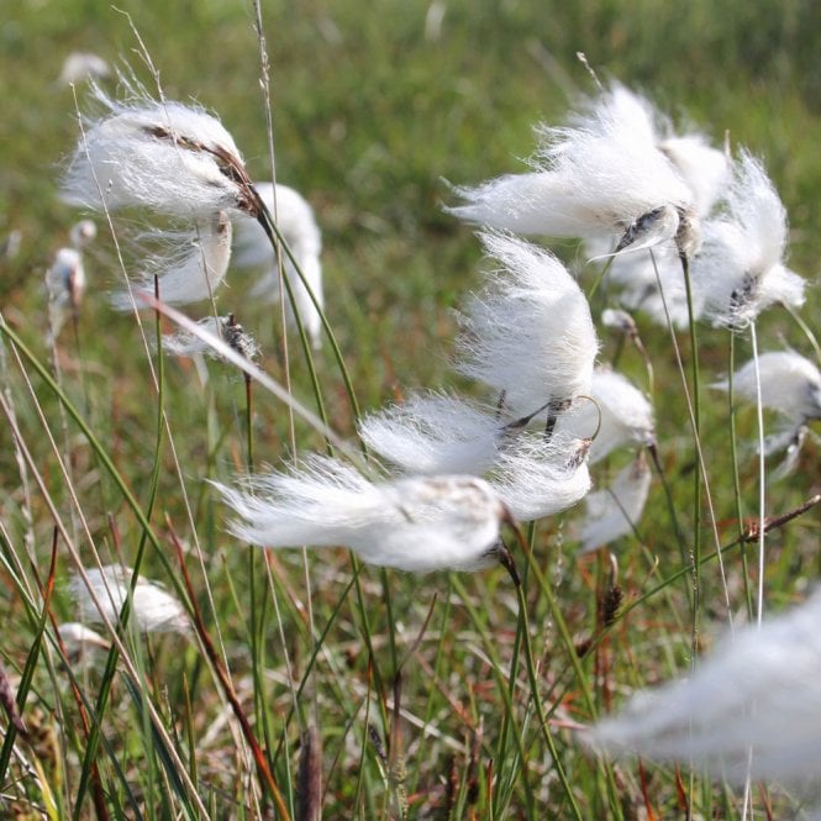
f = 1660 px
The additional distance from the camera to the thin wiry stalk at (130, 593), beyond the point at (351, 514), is 4.6 cm.
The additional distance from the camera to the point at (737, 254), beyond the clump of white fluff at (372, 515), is 10.3 cm.
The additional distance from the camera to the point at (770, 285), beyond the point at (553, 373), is 6.2 cm.
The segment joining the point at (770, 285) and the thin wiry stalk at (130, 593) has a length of 15.2 cm.
